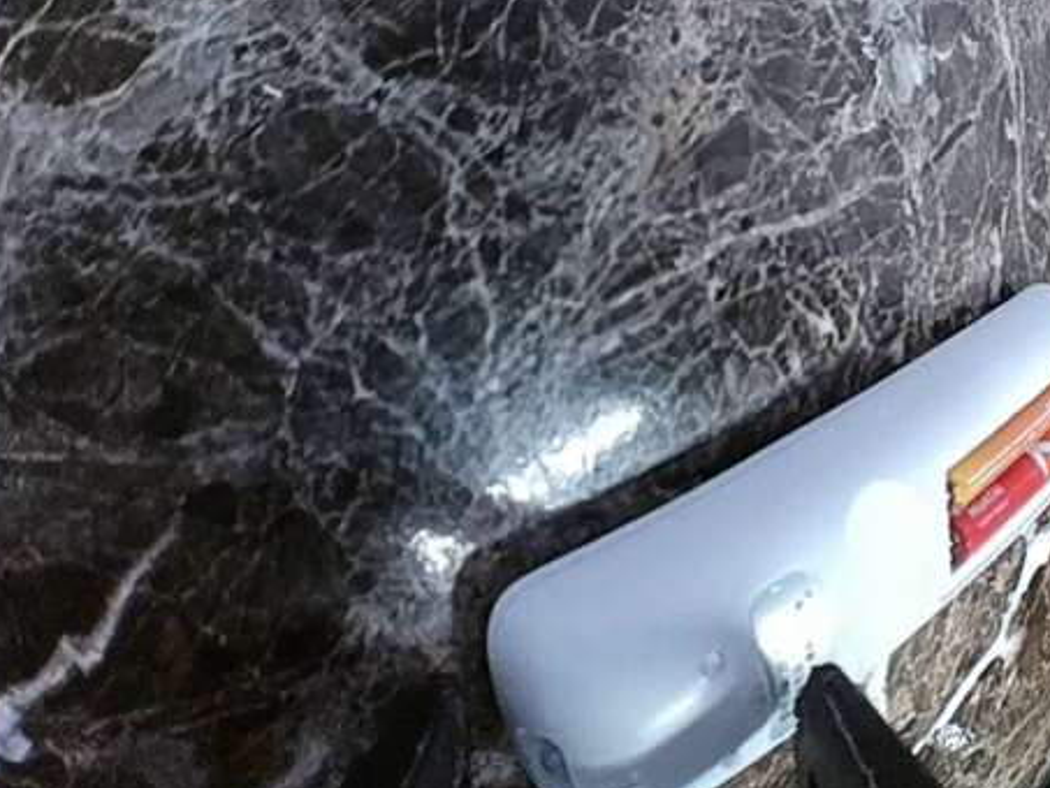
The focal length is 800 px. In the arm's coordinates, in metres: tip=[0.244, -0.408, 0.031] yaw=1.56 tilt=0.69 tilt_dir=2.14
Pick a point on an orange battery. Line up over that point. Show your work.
Orange battery: at (1046, 411)
Where the gripper would land: (636, 707)
Offset right in the picture ≈ 0.092 m
Offset up in the picture ≈ 0.025 m
Picture right, in the arm's axes = (cos(yaw), sin(yaw)) = (cos(1.56), sin(1.56)) = (0.011, 1.000)
Picture up, in the arm's axes = (-sin(yaw), cos(yaw)) = (-1.000, 0.011)
Move = offset right · picture right + offset up · picture up = 0.092 · (0.011, 1.000) + 0.025 · (-1.000, 0.011) = (-0.024, 0.092) m
New position = tip + move = (0.244, -0.408) + (-0.024, 0.092) = (0.220, -0.316) m
Length of the move = √((-0.024)² + 0.092²) = 0.095 m
Lined up before the move (within 0.02 m)? 0.095 ≥ 0.02, so no
